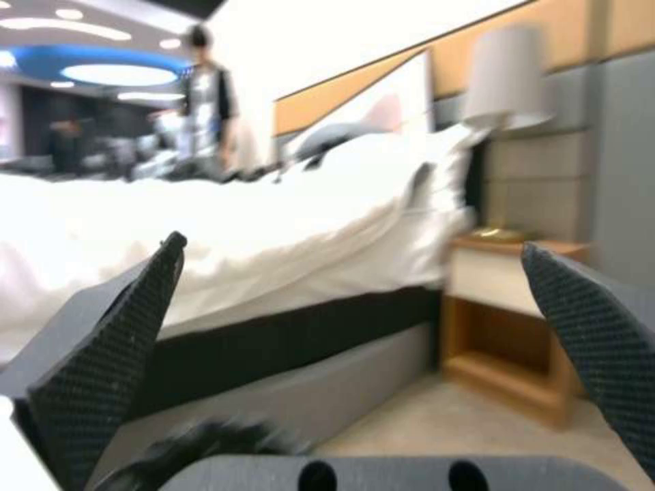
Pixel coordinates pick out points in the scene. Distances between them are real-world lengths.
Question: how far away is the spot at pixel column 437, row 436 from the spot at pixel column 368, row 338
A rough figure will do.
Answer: 0.29 m

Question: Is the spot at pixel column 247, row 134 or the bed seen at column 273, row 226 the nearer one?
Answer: the bed seen at column 273, row 226

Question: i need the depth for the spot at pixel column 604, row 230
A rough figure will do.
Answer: 1.09 m

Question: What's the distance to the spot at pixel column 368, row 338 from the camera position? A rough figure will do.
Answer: 1.03 m

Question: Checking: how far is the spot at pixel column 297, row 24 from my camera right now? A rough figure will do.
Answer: 2.41 m

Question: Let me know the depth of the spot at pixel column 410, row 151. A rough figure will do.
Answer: 1.14 m

